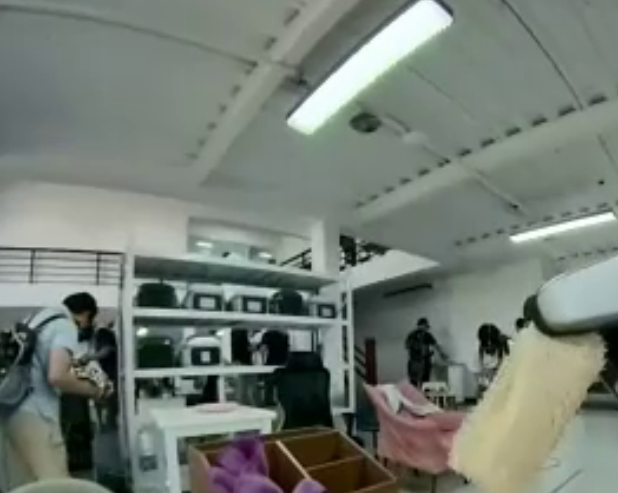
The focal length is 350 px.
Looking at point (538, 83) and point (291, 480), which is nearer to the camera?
point (291, 480)

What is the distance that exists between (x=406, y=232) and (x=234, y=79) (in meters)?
3.001

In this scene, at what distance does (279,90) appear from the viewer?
8.502ft

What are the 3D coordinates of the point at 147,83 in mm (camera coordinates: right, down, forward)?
(-1070, -1147, 2430)

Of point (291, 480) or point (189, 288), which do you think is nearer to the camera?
point (291, 480)

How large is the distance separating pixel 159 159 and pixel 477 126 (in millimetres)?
2680

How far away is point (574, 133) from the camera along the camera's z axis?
2.475 m

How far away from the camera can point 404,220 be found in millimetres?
4567

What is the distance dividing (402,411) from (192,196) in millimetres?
2693

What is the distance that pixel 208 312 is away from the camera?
261.9cm

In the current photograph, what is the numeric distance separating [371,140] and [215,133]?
124.4 centimetres

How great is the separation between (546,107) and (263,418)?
2.922m

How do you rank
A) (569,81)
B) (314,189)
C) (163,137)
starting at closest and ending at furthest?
(569,81) → (163,137) → (314,189)

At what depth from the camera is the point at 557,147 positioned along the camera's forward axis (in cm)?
265.8

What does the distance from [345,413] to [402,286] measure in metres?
3.345

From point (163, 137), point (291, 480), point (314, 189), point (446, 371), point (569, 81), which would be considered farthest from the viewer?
point (446, 371)

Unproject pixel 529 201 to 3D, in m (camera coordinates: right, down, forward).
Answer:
(2.490, -0.659, 3.857)

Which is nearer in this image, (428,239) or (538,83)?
(538,83)

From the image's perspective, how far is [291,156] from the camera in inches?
133.39

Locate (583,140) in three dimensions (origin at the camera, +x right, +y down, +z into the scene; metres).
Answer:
(2.267, -1.082, 2.709)

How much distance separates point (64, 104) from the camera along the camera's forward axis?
2.463 meters

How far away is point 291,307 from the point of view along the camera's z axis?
3.088 meters

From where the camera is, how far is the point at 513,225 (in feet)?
14.724
